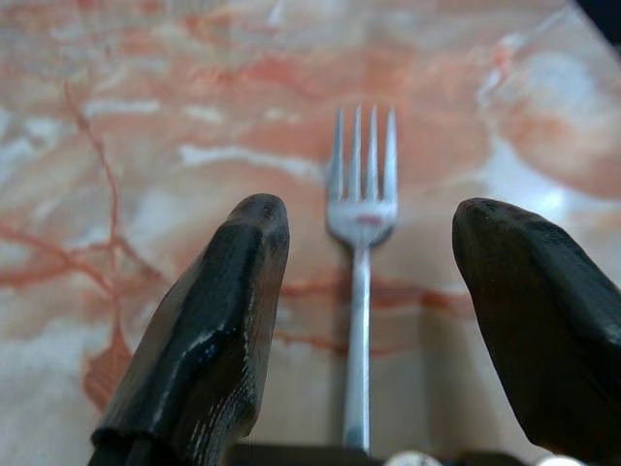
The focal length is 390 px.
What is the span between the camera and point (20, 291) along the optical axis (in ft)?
0.394

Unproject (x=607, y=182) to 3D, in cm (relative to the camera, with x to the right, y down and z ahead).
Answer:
(10.2, -1.5, 13.3)

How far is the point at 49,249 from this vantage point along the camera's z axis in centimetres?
13.1

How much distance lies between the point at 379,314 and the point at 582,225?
7.2cm

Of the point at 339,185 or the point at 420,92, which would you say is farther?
the point at 420,92

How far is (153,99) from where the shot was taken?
0.183 meters

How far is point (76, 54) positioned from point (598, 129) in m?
0.257

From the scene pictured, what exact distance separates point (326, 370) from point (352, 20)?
19.8 cm

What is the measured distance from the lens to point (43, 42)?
0.230m

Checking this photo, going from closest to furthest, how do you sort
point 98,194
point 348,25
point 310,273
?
point 310,273 < point 98,194 < point 348,25

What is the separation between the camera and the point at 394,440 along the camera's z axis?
0.284 feet

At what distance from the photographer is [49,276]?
0.406 ft

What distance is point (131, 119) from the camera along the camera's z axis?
17.3 cm

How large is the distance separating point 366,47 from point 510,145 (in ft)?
0.311

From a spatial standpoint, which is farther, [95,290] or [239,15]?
[239,15]

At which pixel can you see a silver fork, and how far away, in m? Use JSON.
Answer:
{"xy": [361, 223], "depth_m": 0.125}

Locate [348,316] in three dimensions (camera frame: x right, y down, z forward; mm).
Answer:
(11, 25, 109)

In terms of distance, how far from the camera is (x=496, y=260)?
3.08 inches
